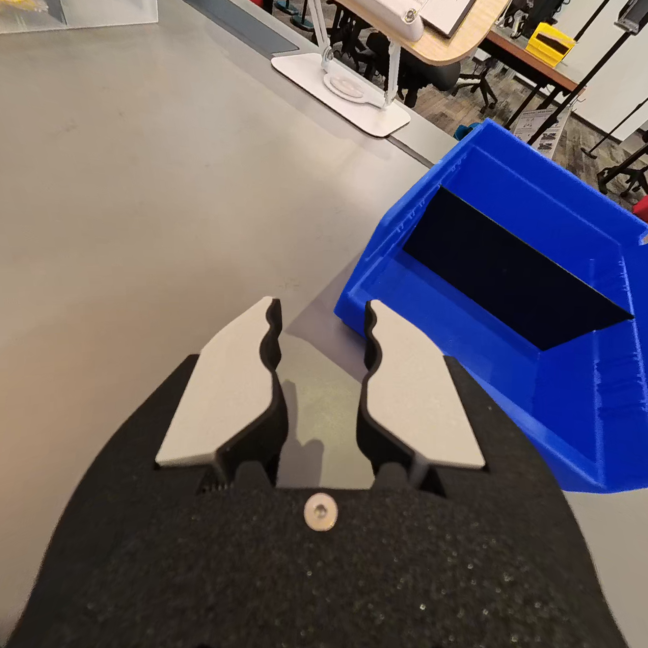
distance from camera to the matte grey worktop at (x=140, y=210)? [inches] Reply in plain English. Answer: Maybe 8.9 inches.
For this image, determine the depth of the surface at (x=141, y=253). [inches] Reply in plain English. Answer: Approximately 8.1 inches.
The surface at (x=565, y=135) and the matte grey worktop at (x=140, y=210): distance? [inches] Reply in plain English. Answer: Just about 226.0 inches.
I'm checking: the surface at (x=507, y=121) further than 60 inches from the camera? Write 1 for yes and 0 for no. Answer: 1
